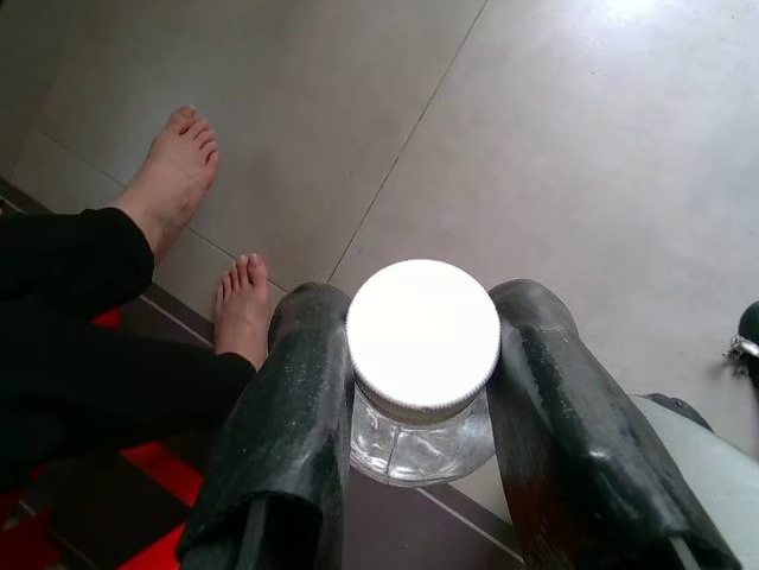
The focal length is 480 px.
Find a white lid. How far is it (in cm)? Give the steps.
Location: (422, 321)
Endpoints: (348, 335), (499, 335)
Size in pixels = 499 - 348 = 151 px
True size ~ 2.6 cm
Depth = focal length * true size / size in pixels = 480 * 2.6 / 151 = 8.3 cm
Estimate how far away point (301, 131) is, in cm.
69.1
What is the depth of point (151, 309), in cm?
73.8
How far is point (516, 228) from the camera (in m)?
0.616
